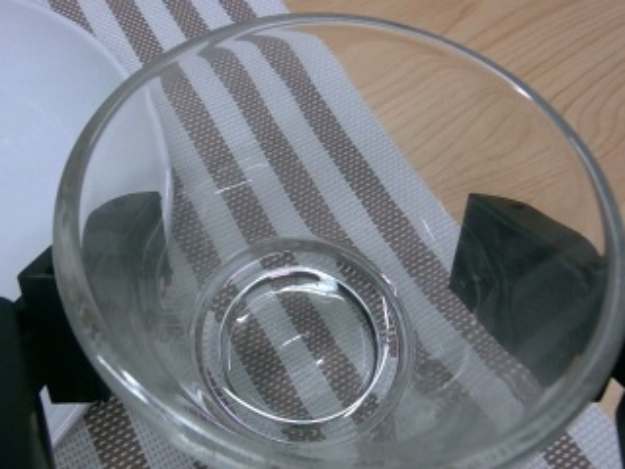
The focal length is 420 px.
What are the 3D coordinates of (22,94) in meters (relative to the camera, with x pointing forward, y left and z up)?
(0.157, 0.114, 0.055)

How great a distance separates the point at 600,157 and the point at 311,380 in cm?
15.2

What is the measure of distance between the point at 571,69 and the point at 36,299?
22.9cm

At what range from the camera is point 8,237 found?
0.137m

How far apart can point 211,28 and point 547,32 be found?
0.524ft

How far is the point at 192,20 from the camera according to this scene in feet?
0.617

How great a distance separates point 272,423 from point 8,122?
14.7 cm

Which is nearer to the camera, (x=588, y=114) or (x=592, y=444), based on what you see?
(x=592, y=444)

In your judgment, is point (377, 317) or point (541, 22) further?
point (541, 22)

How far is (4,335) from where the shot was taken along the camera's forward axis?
0.200ft

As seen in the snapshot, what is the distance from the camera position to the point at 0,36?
0.523 ft

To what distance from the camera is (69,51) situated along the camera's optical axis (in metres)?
0.157

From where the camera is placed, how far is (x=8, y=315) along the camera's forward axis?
0.213 ft

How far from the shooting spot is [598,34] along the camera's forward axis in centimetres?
21.2

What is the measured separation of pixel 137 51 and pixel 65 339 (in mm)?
147

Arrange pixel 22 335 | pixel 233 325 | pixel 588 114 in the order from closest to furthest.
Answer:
pixel 22 335, pixel 233 325, pixel 588 114

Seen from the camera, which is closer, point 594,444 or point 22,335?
point 22,335

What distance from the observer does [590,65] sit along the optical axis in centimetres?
20.3

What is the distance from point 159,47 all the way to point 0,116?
6.9 cm

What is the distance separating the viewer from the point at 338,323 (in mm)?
134

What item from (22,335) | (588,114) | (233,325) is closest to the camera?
(22,335)

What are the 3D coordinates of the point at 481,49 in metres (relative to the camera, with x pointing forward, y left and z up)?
(0.200, -0.078, 0.085)

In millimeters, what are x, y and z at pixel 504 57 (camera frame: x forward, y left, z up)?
(200, -88, 81)
